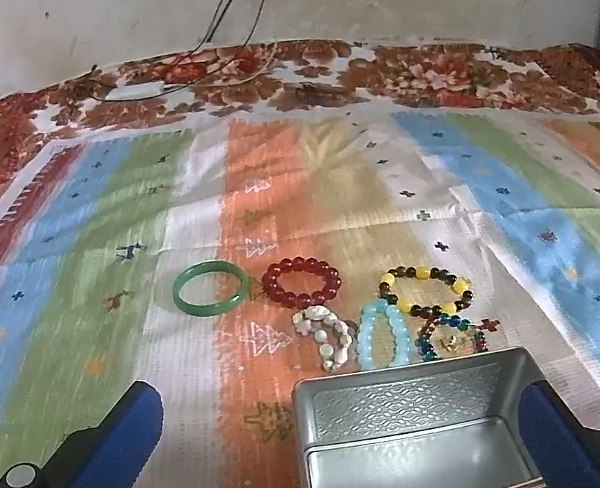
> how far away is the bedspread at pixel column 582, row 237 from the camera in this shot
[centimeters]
45.2 centimeters.
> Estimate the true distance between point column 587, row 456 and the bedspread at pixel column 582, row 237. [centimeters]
48.3 centimeters.
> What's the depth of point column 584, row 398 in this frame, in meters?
0.257 meters.
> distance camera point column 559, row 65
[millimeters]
1019 millimeters.
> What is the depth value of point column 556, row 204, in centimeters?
51.9 centimeters.
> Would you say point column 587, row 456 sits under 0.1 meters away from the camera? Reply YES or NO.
YES.
